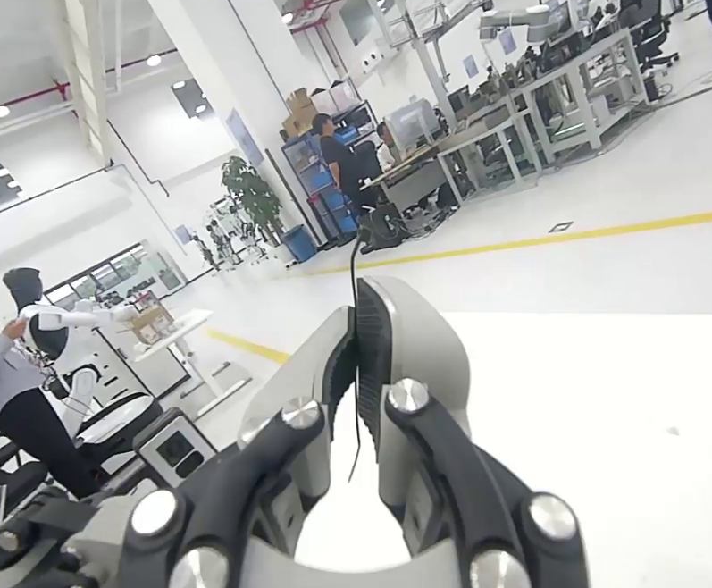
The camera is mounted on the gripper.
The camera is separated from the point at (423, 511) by 8.1 cm.
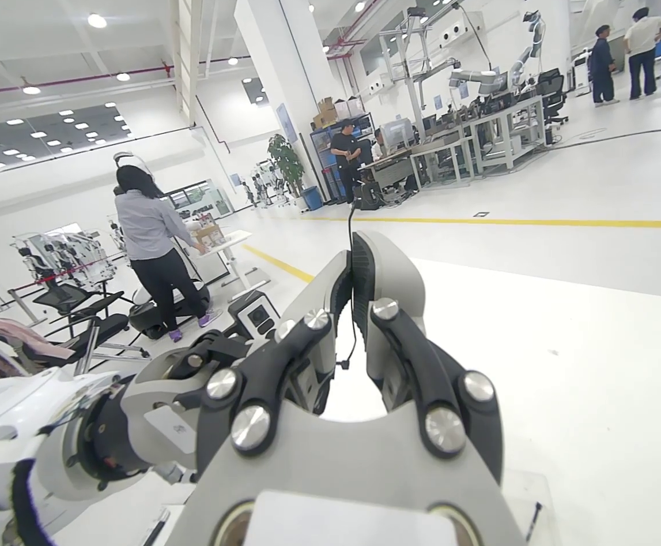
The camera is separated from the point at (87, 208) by 571.3 cm.
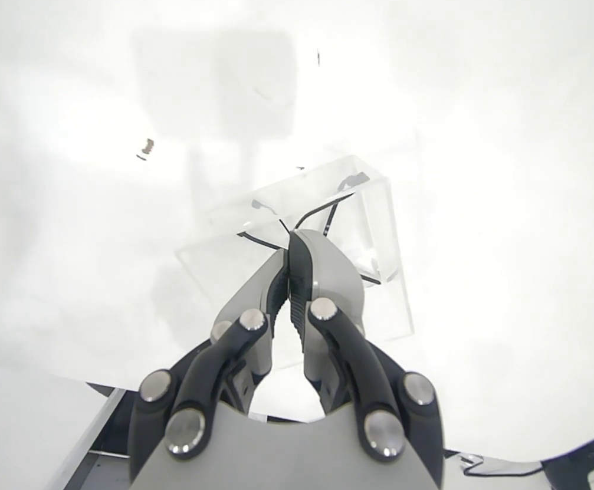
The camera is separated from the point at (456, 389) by 25.2 cm.
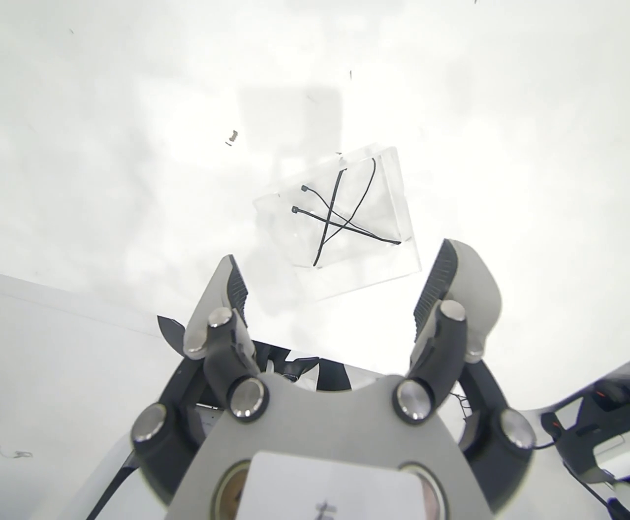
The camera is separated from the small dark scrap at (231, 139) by 15.9 cm.
